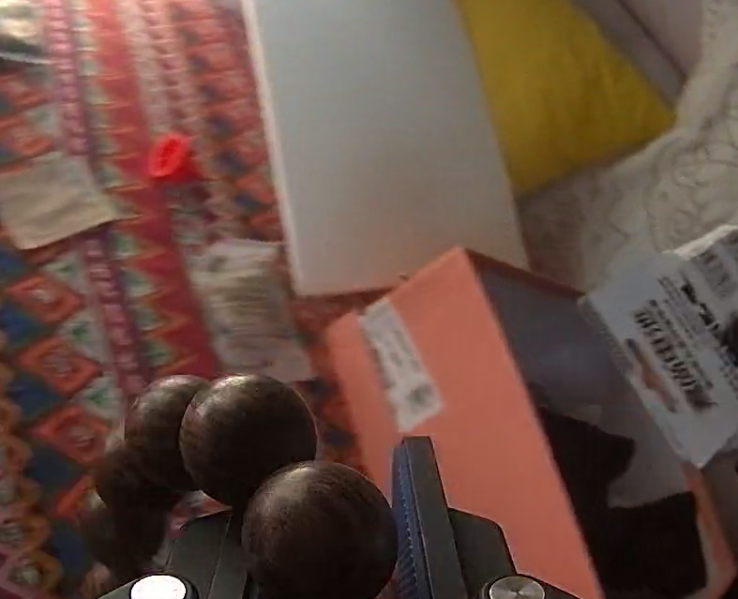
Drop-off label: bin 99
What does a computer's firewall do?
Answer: Filters network traffic
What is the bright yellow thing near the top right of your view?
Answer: It looks like a yellow cushion or piece of fabric.
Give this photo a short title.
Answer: Gripper beside an open box
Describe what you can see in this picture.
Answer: Your gripper is holding dark round wooden beads next to an open salmon-pink box, with a white panel, a yellow cushion and small packets on a patterned cloth.
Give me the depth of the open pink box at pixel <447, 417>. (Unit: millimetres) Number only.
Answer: 445
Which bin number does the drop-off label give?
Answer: The label gives bin 99.
